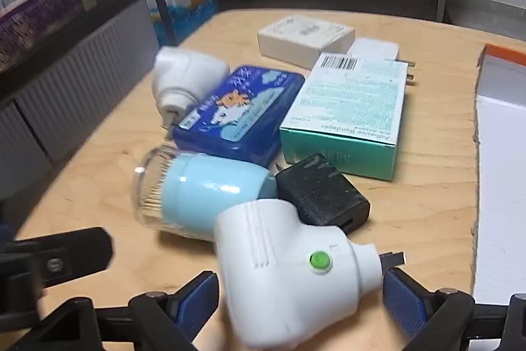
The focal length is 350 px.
Query: How wide is the white adapter @ 291,278 where the fingers would close on it?
A: 9.1cm
B: 6.3cm
C: 3.0cm
D: 4.3cm
Result: B
Query: What's the distance to the green button from the camera position?
A: 6.8cm
B: 12.8cm
C: 24.1cm
D: 3.6cm
Result: B
